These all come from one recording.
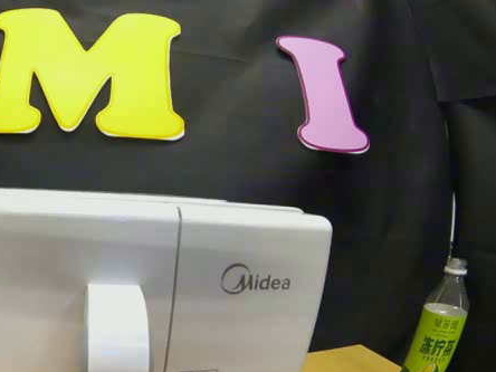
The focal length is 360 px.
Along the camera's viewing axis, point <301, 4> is 71 cm out.
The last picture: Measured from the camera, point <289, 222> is 14 cm away.
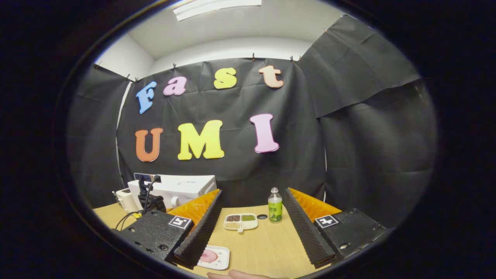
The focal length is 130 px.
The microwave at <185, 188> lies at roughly 42 cm from the camera.
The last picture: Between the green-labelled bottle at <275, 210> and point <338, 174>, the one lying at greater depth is point <338, 174>.
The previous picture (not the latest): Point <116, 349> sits 9 cm from the camera.
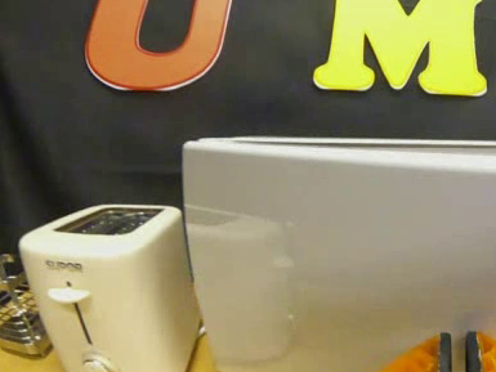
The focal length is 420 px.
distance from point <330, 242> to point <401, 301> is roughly 4 cm
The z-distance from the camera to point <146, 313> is 31 cm.
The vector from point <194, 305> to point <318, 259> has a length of 30 cm.
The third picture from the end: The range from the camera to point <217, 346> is 13 cm.
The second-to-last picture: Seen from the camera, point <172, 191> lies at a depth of 38 cm.
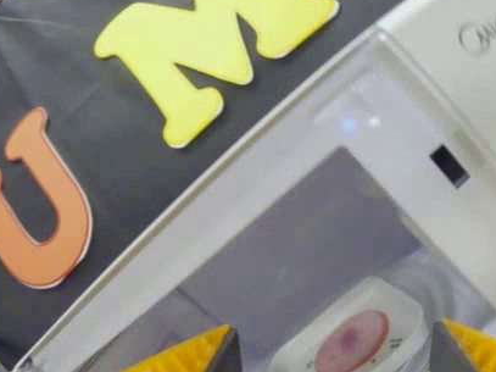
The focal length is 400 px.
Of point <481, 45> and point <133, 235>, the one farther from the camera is point <133, 235>.
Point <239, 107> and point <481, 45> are 45 cm apart.
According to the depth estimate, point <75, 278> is 60 cm from the camera.
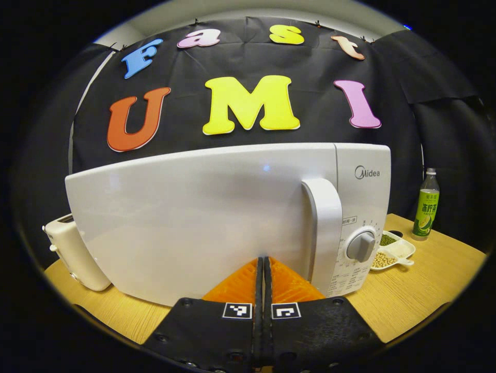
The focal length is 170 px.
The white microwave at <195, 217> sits 13 cm from the camera.
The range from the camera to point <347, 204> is 13 cm.
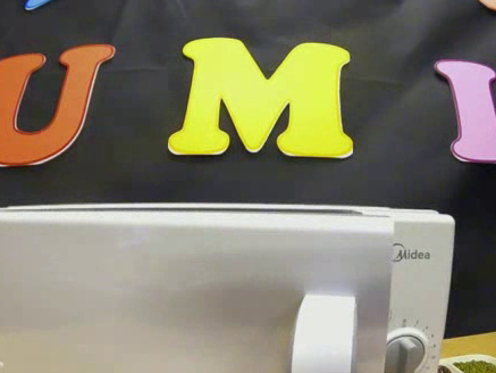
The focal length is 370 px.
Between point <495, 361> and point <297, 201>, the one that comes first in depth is point <495, 361>.
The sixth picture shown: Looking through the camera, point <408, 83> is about 66 cm away.
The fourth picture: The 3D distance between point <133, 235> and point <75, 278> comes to 15 cm.
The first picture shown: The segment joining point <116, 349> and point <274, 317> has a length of 7 cm.
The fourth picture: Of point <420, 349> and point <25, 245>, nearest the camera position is point <420, 349>.
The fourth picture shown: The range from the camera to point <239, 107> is 56 cm.
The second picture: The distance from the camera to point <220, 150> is 81 cm.
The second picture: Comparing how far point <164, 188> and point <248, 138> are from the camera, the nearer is point <164, 188>.
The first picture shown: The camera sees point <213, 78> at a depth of 59 cm.
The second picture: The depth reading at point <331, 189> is 66 cm.
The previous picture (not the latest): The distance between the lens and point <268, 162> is 12 cm.
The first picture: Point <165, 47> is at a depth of 57 cm.
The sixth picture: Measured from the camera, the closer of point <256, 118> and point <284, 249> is point <284, 249>.
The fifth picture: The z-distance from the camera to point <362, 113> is 48 cm.
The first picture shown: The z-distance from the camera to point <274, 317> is 14 cm.
